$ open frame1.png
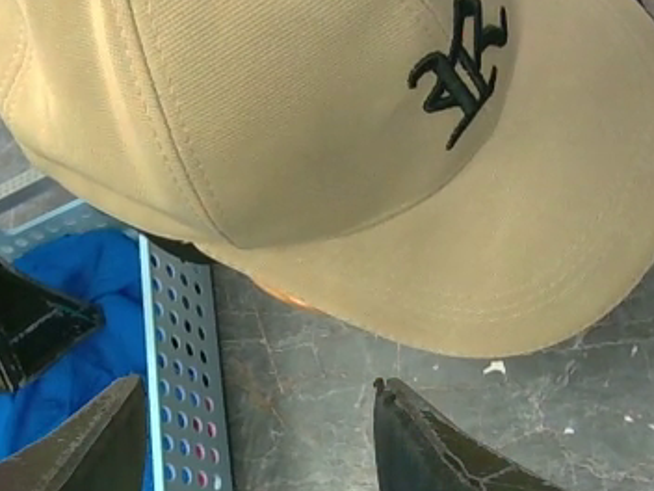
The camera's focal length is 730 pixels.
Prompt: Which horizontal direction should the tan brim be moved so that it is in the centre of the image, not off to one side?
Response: left

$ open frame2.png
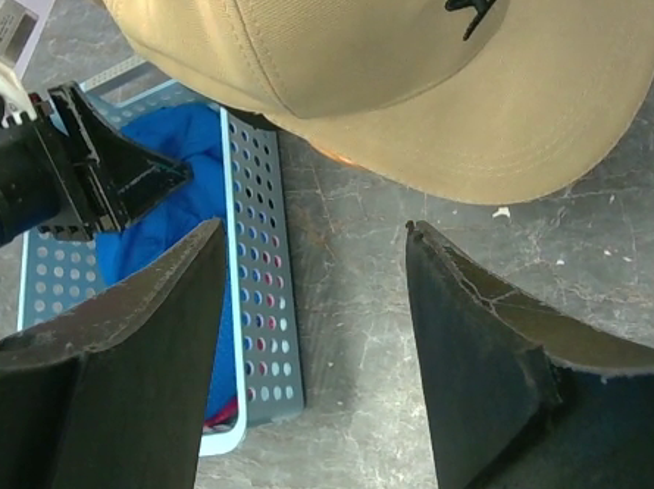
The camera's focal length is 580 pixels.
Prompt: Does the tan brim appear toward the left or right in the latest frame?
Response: right

